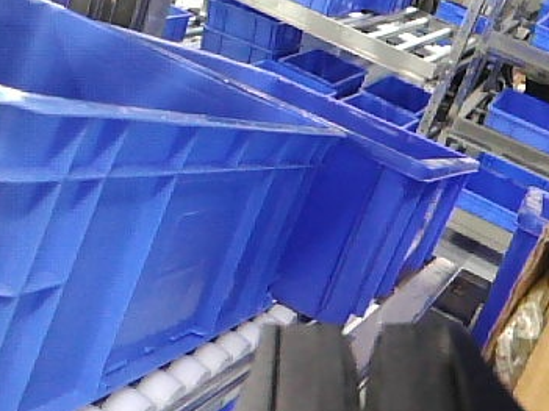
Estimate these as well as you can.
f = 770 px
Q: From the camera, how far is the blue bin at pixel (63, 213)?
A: ~324 millimeters
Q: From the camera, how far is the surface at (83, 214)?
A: ~331 millimeters
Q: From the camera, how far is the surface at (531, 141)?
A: ~2215 millimeters
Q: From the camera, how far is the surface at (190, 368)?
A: ~518 millimeters
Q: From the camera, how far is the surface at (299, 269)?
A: ~664 millimeters
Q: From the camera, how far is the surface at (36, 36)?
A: ~686 millimeters
